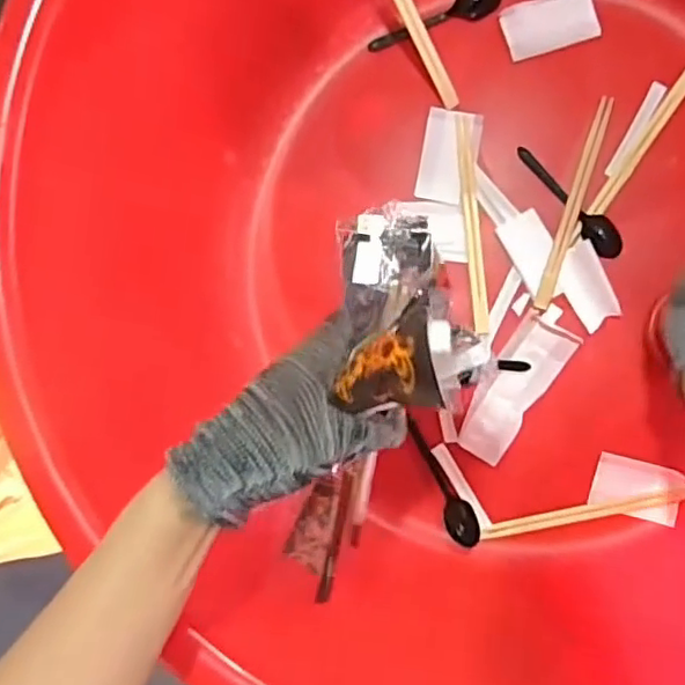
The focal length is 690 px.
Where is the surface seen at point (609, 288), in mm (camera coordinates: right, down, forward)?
(232, -47, 565)

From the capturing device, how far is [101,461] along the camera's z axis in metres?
0.467

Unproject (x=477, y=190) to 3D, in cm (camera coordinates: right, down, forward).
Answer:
(12.2, -13.3, 59.5)

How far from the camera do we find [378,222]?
1.195 ft

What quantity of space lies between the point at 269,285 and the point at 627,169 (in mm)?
333

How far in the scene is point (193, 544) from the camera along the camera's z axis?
35.0 cm

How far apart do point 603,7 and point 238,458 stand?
505 millimetres

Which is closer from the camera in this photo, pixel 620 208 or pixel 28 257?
pixel 28 257

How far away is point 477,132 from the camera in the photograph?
594mm

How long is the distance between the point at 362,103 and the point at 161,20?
0.622ft

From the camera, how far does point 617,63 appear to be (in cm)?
57.2

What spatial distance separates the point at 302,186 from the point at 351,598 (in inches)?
14.00

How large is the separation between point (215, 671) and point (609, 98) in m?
0.528

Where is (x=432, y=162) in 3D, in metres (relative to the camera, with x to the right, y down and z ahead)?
(0.083, -0.157, 0.599)

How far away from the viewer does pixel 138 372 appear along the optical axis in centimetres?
53.1

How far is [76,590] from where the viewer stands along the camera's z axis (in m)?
0.341

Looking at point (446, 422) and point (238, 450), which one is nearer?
point (238, 450)

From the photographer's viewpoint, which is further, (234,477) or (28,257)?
(28,257)

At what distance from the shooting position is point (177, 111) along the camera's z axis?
0.553 meters

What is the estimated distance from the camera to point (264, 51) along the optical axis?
579 mm

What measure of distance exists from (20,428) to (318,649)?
0.242 m

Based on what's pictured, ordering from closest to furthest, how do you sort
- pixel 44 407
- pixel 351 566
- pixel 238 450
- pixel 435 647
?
pixel 238 450
pixel 44 407
pixel 435 647
pixel 351 566

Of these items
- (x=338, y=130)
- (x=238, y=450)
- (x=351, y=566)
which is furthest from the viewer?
(x=338, y=130)
